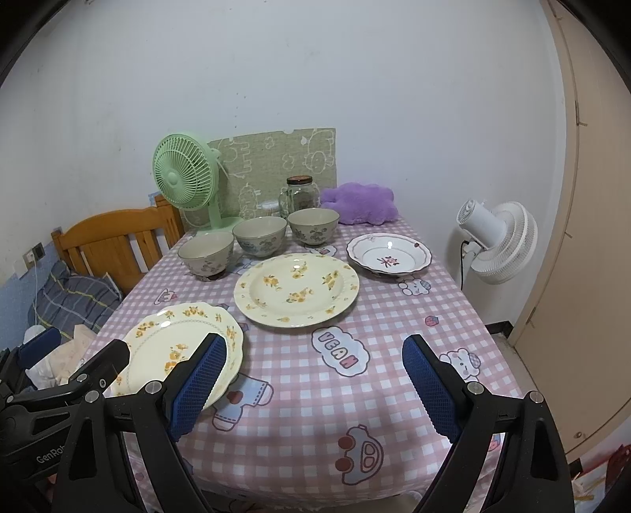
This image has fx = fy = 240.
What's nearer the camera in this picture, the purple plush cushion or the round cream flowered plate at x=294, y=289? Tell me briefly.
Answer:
The round cream flowered plate is nearer.
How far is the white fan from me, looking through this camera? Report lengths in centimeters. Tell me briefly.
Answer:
I'd estimate 56.8 centimeters.
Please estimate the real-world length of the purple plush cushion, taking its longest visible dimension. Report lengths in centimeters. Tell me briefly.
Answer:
Somewhere around 21.6 centimeters.
